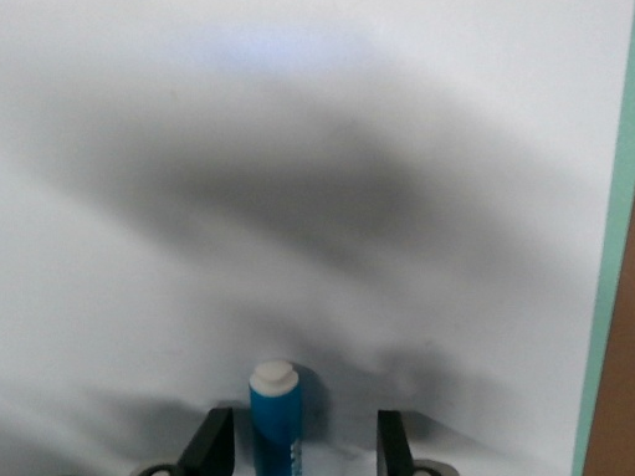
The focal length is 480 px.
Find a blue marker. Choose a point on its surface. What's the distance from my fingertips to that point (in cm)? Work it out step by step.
Where the fingertips would meet: at (308, 438), depth ≈ 16.4 cm
Blue marker: at (278, 460), depth ≈ 15.1 cm
Forward = object depth − fingertip depth = 15.1 − 16.4 = -1.3 cm
Right of the fingertips ≈ -0.8 cm
Down from the fingertips ≈ 0.2 cm
Total distance = √(forward² + right² + down²) = √((-1.3)² + (-0.8)² + 0.2²) = 1.5 cm
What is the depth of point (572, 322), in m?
0.152
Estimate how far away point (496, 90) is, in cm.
13.1
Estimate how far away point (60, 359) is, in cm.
15.5
